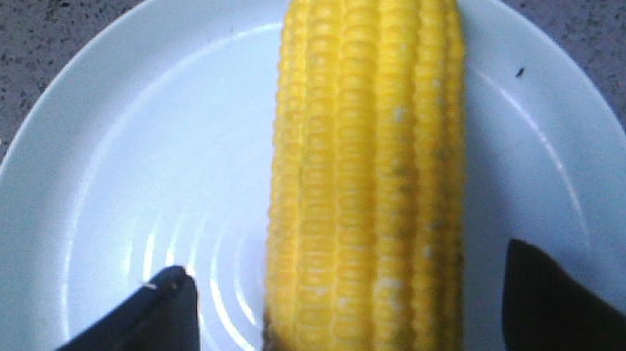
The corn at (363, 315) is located 0.8 cm from the end effector's fingertips.
